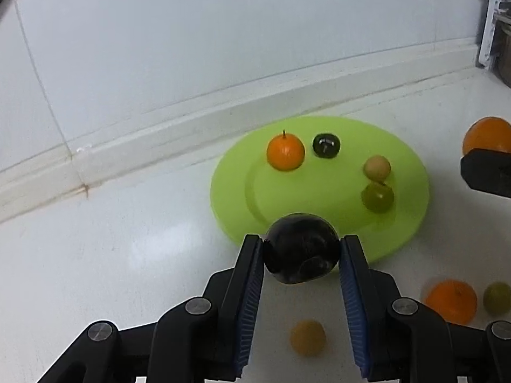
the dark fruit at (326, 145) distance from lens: 35.6 centimetres
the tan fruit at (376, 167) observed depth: 32.6 centimetres
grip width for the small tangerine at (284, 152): 4.0 centimetres
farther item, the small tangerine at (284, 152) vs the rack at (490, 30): the rack
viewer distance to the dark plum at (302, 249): 11.1 centimetres
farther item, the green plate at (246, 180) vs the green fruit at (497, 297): the green plate
